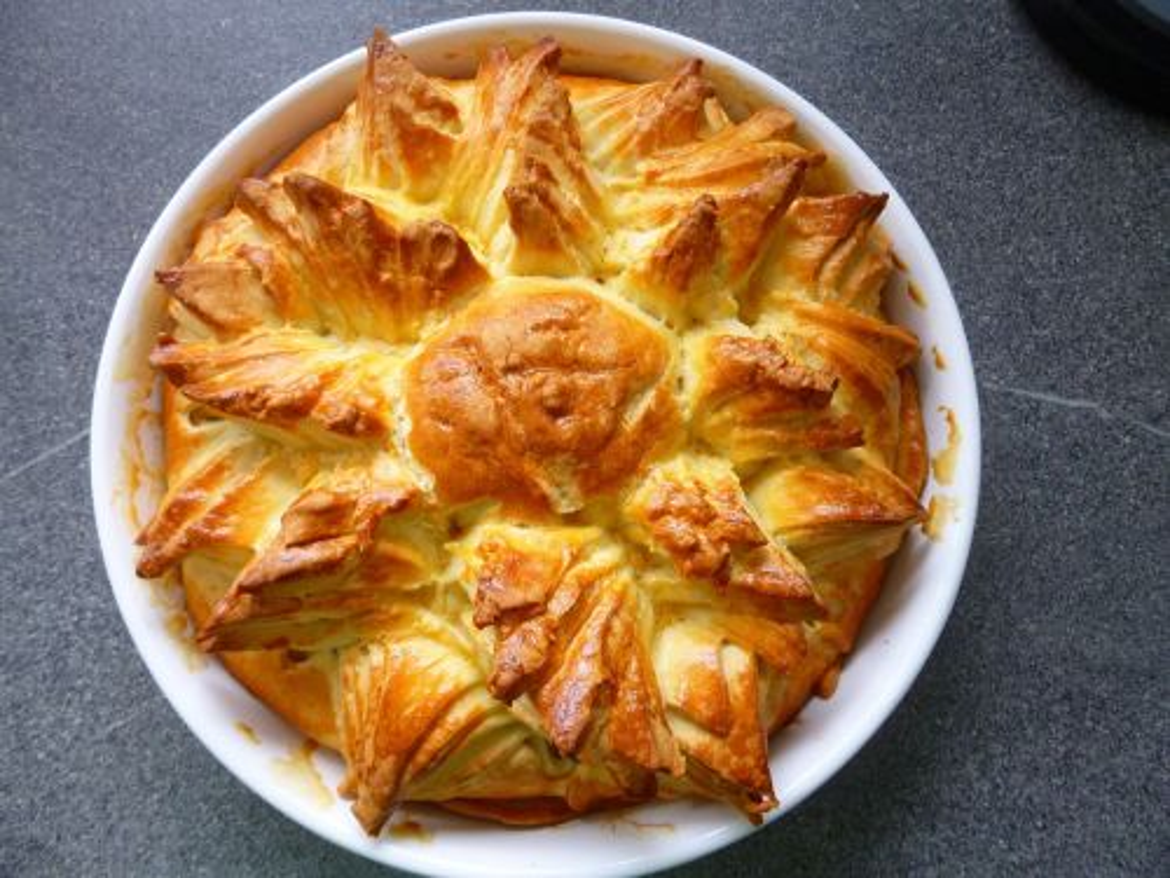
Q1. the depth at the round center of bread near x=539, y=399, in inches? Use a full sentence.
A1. Relative to the camera, the round center of bread near x=539, y=399 sits at a depth of 21.6 inches.

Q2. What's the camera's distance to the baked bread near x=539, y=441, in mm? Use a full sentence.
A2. Looking through the camera, the baked bread near x=539, y=441 is about 548 millimeters away.

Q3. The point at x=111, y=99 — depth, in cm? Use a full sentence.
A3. Along the camera's viewing axis, the point at x=111, y=99 is 73.0 centimeters out.

